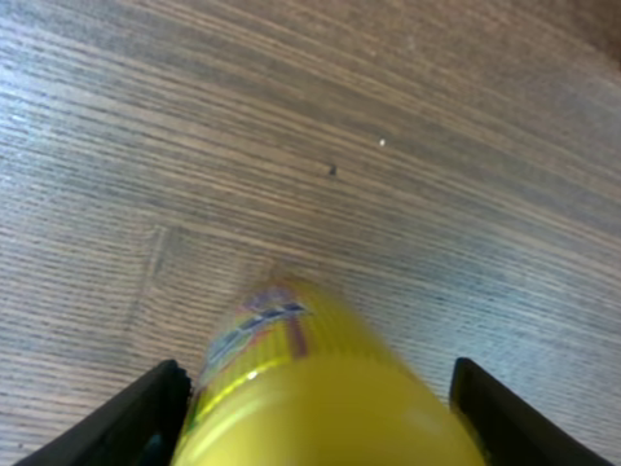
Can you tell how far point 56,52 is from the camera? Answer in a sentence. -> Measured from the camera, point 56,52 is 0.123 m away.
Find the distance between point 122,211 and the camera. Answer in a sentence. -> Point 122,211 has a depth from the camera of 0.132 m.
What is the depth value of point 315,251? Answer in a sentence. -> Relative to the camera, point 315,251 sits at a depth of 0.147 m.
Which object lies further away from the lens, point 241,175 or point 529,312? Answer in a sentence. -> Between point 241,175 and point 529,312, the object deeper in the scene is point 529,312.
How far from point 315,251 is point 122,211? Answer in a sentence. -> Taking depth into account, point 122,211 and point 315,251 are 0.064 m apart.
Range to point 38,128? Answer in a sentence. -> Looking through the camera, point 38,128 is about 0.125 m away.
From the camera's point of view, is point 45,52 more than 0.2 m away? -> No
